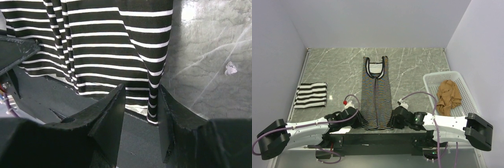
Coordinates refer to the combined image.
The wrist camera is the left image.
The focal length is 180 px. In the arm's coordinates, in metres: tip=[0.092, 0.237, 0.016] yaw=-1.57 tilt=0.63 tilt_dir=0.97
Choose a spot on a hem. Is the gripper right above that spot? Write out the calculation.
Hem: pixel (153, 111)
Where the gripper would land: (141, 88)
Gap right in the picture ≈ 0.013 m
Gap up in the picture ≈ -0.019 m
Picture right, in the arm's axes = (cos(yaw), sin(yaw)) = (cos(-1.57), sin(-1.57)) = (0.001, -1.000)
Picture up, in the arm's axes = (-sin(yaw), cos(yaw)) = (1.000, 0.001)
Move = gap right × picture right + gap up × picture up = 0.013 × (0.001, -1.000) + (-0.019) × (1.000, 0.001) = (-0.019, -0.013) m
New position = tip + move = (0.092, 0.237) + (-0.019, -0.013) = (0.073, 0.224) m
Distance to move = √((-0.019)² + (-0.013)²) = 0.023 m
Lined up (within 0.02 m)? 0.023 ≥ 0.02, so no
